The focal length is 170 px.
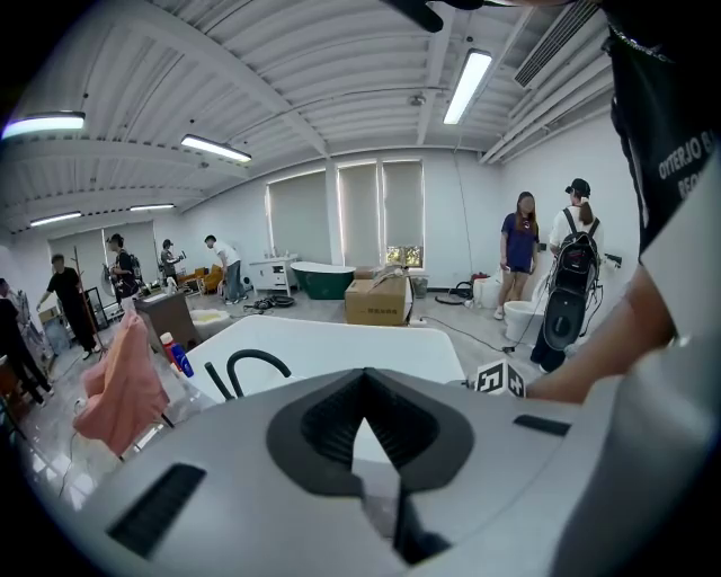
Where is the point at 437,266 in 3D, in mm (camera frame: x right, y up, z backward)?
(1477, 430, -3118)

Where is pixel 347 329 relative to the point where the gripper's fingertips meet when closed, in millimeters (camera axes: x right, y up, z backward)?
(-96, -207, -944)

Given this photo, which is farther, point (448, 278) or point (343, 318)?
point (448, 278)

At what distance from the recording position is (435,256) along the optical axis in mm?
3077

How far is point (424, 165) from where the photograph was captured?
262.9cm

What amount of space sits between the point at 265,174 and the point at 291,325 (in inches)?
156.41

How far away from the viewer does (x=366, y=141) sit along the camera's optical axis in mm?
2428

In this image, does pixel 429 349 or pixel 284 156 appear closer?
pixel 429 349

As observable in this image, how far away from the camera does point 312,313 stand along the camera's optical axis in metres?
2.569

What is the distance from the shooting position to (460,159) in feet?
7.963

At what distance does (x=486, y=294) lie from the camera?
228.0cm

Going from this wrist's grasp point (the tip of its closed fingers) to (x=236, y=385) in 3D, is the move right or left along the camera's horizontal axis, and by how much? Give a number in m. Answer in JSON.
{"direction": "left", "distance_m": 0.431}

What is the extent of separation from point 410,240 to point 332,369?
9.056 ft

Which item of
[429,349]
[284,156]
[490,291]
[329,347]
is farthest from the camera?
[284,156]

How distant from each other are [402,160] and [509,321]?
3.148 m

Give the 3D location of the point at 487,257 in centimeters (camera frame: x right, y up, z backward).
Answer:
(242.0, 60.1, -281.1)

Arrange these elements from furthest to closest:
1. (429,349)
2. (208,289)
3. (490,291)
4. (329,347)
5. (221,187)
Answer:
(208,289), (221,187), (490,291), (329,347), (429,349)

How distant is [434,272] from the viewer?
3.168 meters

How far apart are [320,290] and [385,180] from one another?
2.408 meters

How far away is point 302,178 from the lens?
10.344 feet

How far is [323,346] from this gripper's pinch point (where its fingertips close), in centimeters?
109.2

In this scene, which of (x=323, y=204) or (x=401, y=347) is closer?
(x=401, y=347)

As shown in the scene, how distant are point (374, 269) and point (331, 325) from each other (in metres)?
1.739

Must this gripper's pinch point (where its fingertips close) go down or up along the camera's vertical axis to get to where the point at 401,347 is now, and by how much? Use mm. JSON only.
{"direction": "down", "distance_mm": 301}

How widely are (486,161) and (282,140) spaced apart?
3640 millimetres

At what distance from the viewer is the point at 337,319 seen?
2.352 meters

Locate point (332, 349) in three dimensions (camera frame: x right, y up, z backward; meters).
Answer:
(-0.194, -0.416, -1.106)
